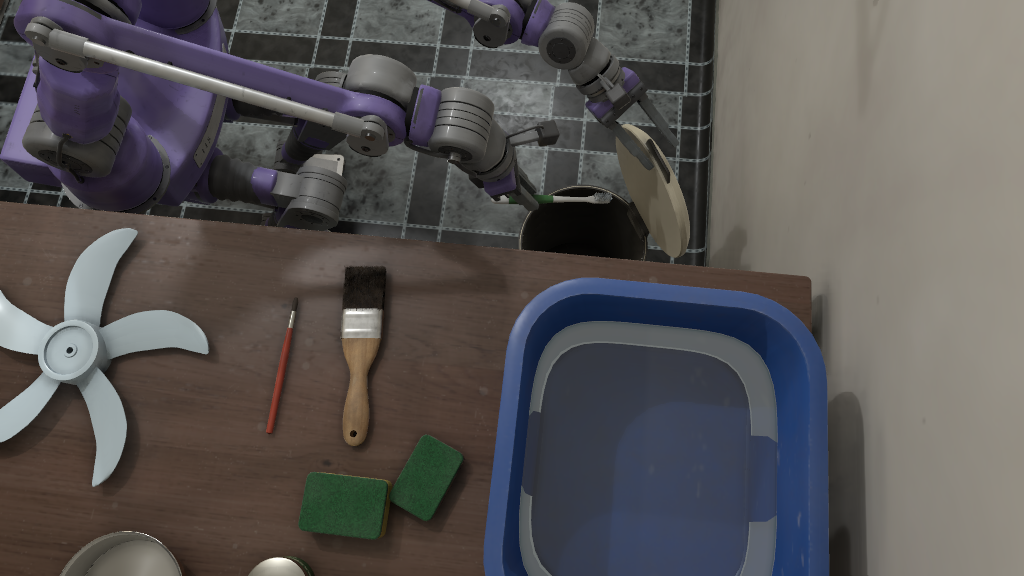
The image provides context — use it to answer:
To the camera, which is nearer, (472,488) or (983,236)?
(983,236)

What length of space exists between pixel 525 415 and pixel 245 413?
36.2cm

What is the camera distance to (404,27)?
6.207ft

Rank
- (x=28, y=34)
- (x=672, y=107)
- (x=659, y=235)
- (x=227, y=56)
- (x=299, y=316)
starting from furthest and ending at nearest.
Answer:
(x=672, y=107) → (x=659, y=235) → (x=299, y=316) → (x=227, y=56) → (x=28, y=34)

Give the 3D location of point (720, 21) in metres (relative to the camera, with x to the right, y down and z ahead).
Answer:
(0.523, -0.668, 1.748)

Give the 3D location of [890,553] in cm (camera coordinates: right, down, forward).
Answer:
(35.5, 24.9, 65.4)

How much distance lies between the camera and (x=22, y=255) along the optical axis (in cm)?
92.7

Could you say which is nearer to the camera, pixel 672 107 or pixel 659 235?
pixel 659 235

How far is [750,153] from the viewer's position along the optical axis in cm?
132.1

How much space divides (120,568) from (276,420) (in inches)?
9.19

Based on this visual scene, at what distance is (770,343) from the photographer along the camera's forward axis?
2.427 feet

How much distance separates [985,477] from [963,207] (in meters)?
0.22

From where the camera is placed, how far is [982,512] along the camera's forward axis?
1.718 ft

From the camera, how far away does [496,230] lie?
67.68 inches

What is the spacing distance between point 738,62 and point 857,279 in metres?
0.86

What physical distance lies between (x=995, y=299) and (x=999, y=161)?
10.9 centimetres

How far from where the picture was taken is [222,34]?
4.282 feet

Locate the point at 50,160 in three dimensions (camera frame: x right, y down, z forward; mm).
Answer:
(-667, -184, 1008)

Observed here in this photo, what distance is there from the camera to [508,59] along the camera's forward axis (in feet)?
6.07

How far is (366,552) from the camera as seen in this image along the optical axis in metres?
0.81

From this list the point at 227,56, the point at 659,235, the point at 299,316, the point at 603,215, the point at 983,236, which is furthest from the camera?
the point at 603,215

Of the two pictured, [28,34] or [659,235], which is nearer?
[28,34]

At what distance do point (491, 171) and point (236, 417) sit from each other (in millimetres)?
436
